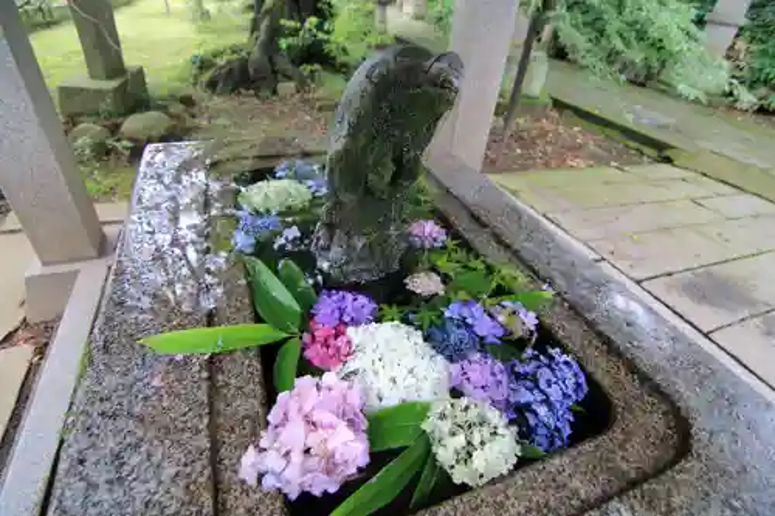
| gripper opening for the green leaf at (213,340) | 3.4 cm |
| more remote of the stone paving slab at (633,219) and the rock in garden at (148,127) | the rock in garden |
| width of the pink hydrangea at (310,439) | 16.0 cm |
